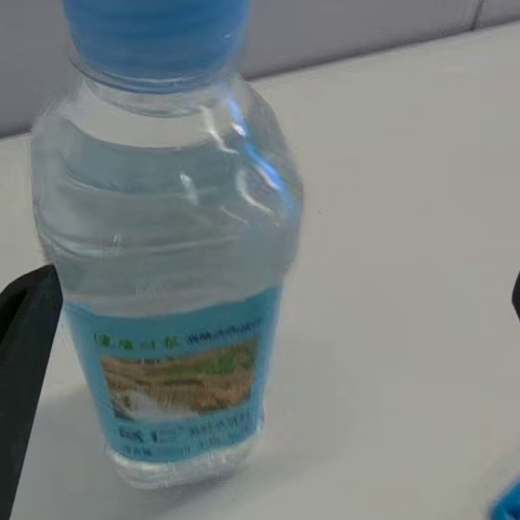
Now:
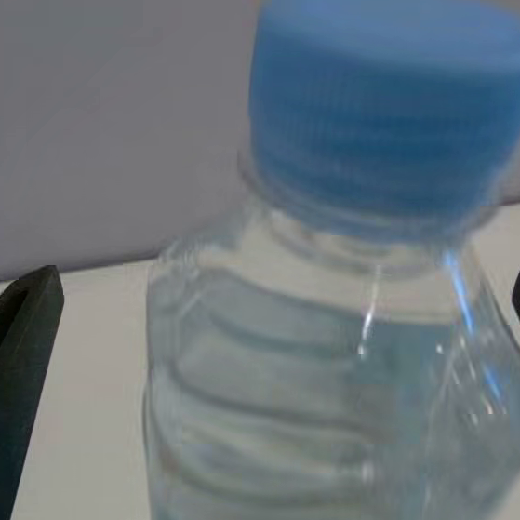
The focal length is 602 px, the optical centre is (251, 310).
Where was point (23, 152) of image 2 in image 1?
out of view
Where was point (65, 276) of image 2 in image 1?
out of view
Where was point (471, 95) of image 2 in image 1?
out of view
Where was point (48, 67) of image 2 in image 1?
out of view
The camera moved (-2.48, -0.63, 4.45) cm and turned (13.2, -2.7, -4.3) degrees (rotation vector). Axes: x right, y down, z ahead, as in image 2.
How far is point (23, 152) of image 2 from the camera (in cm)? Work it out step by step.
Same point in image 1: out of view, so can't triangulate
Depth ≈ 26.4 cm
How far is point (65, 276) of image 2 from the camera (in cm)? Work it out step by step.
Same point in image 1: out of view, so can't triangulate
Depth ≈ 30.7 cm
